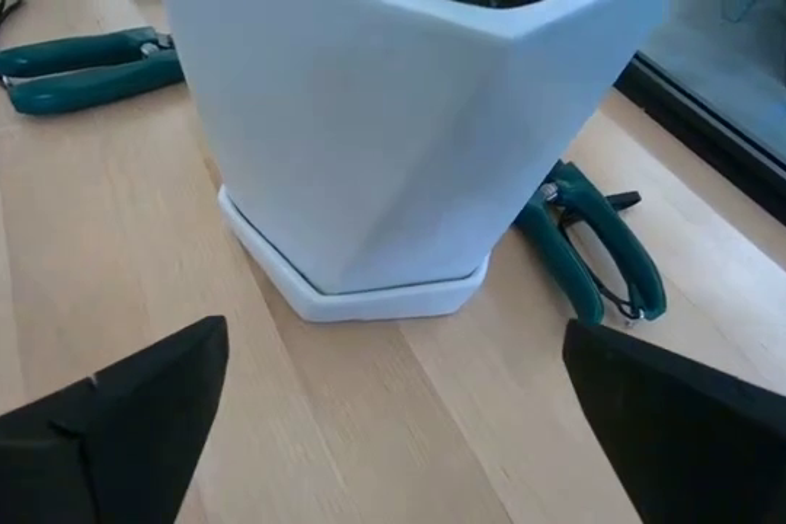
Question: How much distance separates the camera from the dark green handle located at (73, 53)?
Answer: Approx. 26.6 cm.

Question: What left-right and up-down translation of the end effector aligns it with the dark green handle located at (73, 53), leaving depth alone?
Answer: Left 17.2 cm; up 7.1 cm.

